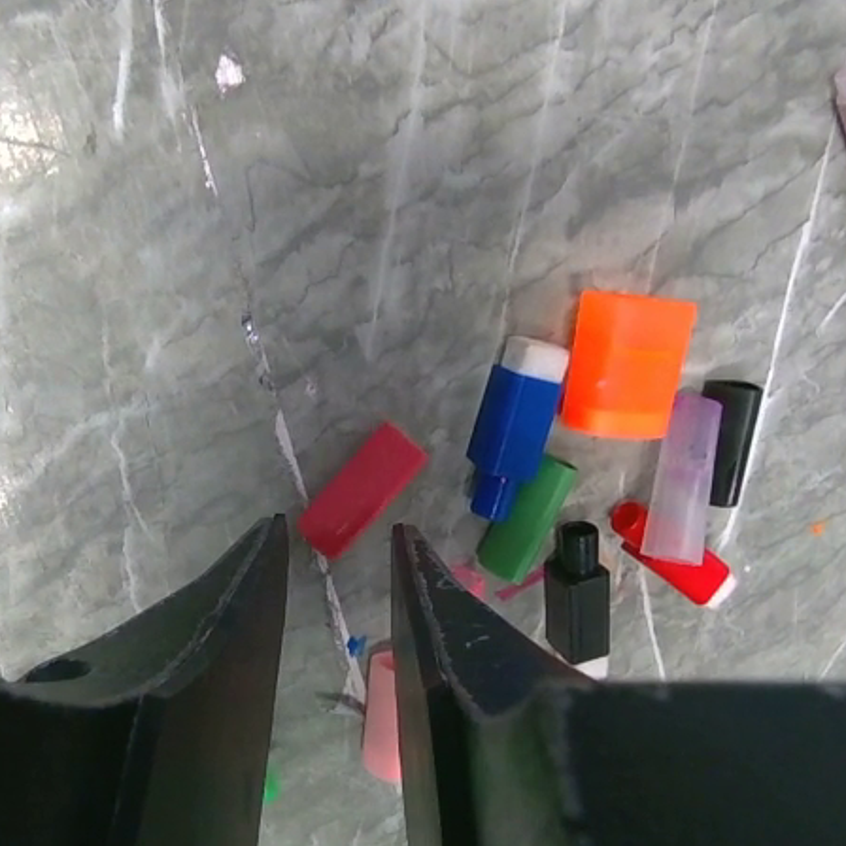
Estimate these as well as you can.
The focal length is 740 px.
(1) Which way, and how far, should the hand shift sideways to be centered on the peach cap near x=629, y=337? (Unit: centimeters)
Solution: right 6.1cm
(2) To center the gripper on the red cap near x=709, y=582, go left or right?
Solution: right
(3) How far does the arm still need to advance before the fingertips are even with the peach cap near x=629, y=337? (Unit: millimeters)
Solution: roughly 38mm
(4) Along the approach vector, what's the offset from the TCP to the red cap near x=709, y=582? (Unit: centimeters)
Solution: roughly 1.2cm
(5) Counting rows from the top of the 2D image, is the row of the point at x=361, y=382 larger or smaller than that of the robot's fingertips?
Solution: smaller
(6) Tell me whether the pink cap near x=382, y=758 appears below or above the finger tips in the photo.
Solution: below
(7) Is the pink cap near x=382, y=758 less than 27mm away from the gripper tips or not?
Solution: no
